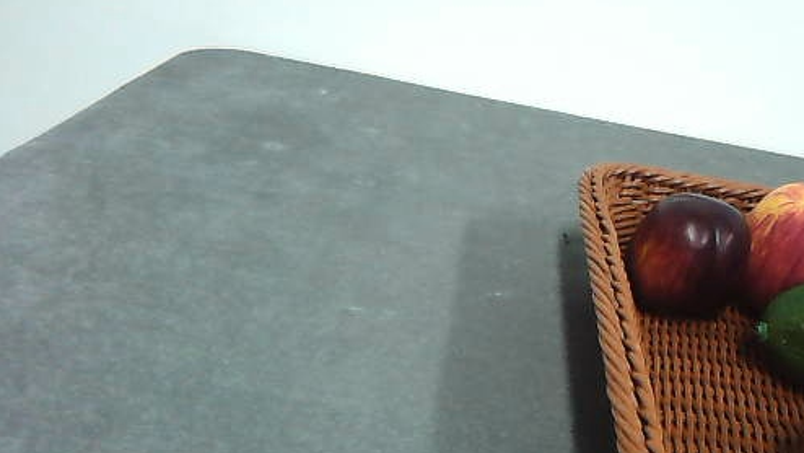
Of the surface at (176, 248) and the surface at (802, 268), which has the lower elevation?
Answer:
the surface at (176, 248)
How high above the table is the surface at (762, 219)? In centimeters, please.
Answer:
6.4 cm
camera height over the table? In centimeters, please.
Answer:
20.3 cm
